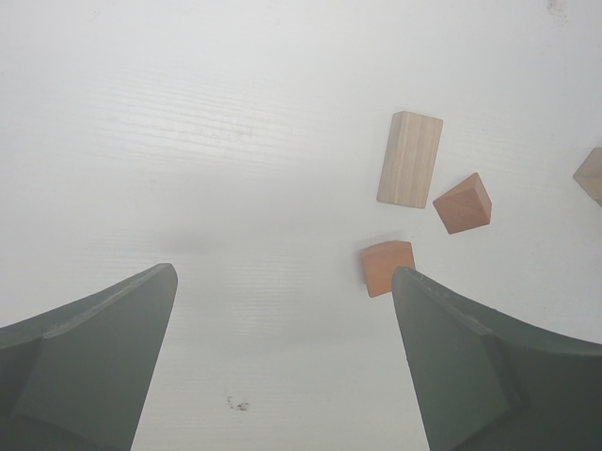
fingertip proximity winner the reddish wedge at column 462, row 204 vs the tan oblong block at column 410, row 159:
The tan oblong block.
